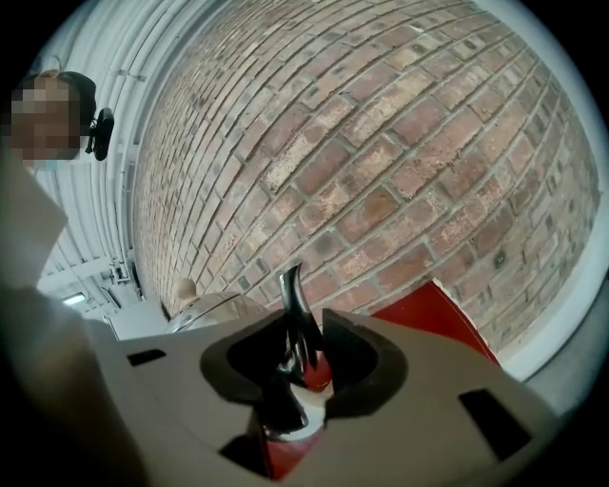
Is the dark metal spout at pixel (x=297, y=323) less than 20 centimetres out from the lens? Yep.
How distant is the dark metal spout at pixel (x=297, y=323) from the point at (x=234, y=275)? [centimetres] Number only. 35.7
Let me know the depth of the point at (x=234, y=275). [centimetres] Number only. 39.4
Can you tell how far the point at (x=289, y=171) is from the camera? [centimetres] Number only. 26.3
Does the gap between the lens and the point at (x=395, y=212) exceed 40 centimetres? Nope.
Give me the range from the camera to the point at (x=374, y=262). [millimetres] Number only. 239
